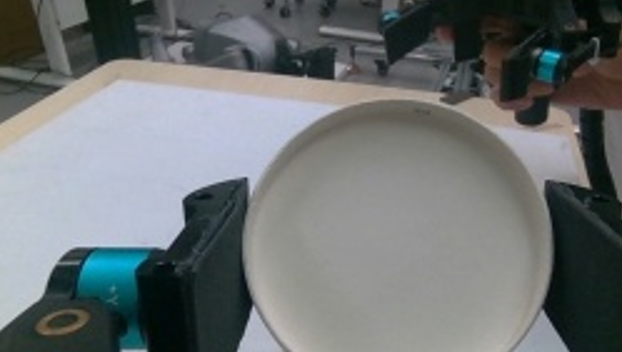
Q: Tell me if the surface at (318, 101) is farther away than the surface at (63, 325). (yes/no)
A: yes
Q: Please tell me the depth of the surface at (425, 348) as seen from the camera.
A: about 3.2 in
Q: What's the depth to the surface at (610, 273)?
A: about 3.0 in
